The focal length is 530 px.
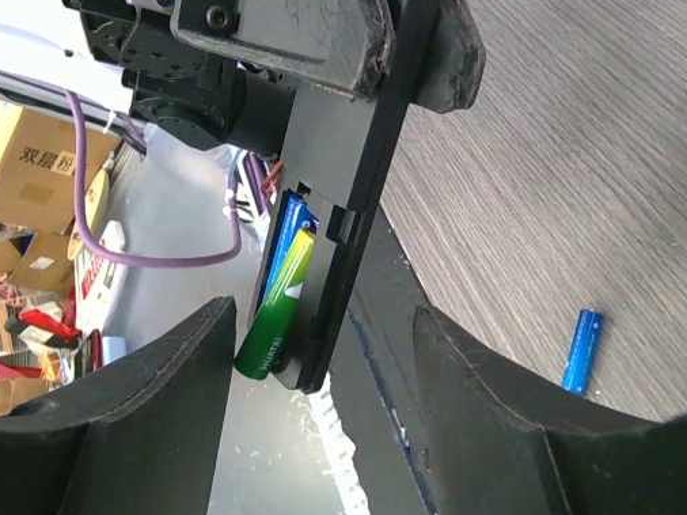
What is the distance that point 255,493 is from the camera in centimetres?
42.2

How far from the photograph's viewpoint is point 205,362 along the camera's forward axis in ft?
0.36

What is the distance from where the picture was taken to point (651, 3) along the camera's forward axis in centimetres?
26.0

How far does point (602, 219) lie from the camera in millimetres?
261

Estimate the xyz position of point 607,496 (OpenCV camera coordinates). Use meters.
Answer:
(0.025, 0.022, 0.050)

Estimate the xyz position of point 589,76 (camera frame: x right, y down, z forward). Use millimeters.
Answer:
(129, -95, 277)

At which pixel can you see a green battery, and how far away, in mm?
(274, 313), 140 mm

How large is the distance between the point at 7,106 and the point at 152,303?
17.78 inches

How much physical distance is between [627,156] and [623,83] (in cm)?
3.9

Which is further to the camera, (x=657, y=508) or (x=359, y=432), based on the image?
(x=359, y=432)

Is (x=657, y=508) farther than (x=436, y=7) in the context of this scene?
No

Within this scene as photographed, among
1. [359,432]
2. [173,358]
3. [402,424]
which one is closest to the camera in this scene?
[173,358]

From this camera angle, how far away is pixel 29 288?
285.5 centimetres

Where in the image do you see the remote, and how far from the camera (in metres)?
[365,180], 0.119 metres

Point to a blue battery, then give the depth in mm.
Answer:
(288, 237), 144 mm

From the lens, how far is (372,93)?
0.11 meters

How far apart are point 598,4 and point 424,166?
133 millimetres

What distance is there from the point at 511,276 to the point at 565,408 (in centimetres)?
22.6

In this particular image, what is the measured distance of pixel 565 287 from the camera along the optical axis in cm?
26.9

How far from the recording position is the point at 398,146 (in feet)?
1.23
